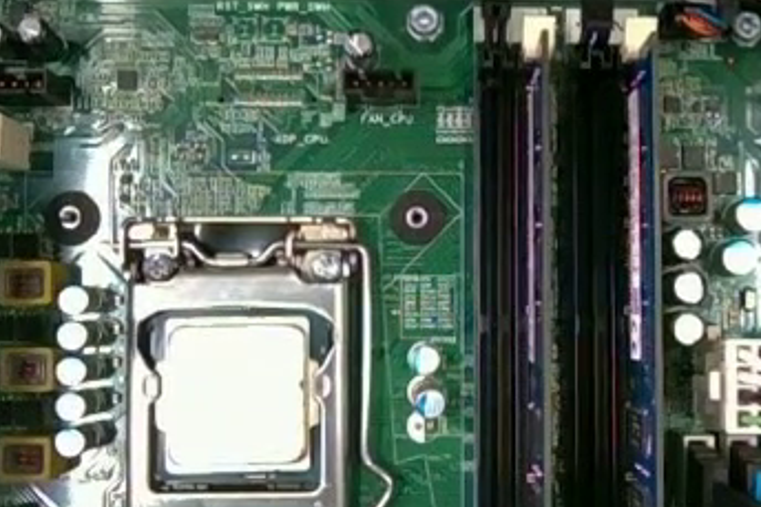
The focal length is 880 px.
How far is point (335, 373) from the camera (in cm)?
18.6
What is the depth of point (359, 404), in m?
0.189
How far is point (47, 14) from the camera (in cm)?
19.1
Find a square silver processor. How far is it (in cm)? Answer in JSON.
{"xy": [233, 412], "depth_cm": 18.4}
